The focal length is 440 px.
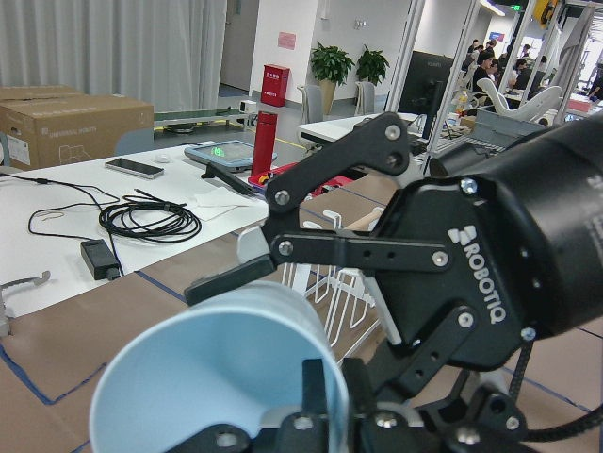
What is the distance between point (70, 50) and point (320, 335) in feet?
12.869

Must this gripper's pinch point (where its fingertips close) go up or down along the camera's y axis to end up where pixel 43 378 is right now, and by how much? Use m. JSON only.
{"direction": "down", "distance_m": 0.122}

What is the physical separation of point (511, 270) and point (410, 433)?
0.280ft

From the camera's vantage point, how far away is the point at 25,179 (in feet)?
3.804

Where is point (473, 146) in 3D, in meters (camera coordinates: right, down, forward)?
(0.082, -0.040, 0.212)

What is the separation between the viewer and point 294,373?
20.9 cm

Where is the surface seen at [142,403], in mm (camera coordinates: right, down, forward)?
(-66, 72, 179)

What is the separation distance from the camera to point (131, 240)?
98.4cm

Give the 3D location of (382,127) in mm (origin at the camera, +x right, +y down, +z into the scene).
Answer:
(29, -37, 163)

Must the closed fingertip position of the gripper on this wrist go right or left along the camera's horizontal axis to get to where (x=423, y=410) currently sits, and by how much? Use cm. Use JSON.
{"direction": "right", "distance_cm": 4.0}

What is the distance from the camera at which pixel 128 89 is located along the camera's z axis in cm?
386.0

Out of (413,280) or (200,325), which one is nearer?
(413,280)

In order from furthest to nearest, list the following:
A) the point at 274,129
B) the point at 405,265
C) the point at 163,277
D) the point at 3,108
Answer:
the point at 3,108
the point at 274,129
the point at 163,277
the point at 405,265

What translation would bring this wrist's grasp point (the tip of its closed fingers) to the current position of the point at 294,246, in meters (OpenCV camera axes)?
(-0.016, -0.051, 0.004)

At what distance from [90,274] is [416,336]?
31.91 inches

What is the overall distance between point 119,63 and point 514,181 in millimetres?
4165

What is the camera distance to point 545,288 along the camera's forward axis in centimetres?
15.3

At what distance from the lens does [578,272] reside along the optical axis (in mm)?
146

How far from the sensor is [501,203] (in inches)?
6.20

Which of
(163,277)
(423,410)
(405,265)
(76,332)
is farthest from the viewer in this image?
(163,277)

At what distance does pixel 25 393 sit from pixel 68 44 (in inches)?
140.05

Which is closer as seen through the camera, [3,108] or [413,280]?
[413,280]

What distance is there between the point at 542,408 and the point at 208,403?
0.596 meters

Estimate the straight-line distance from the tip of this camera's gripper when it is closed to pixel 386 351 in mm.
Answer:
35

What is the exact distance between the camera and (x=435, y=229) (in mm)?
167

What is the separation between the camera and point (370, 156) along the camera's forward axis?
0.164 metres

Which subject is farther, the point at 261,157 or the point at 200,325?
the point at 261,157
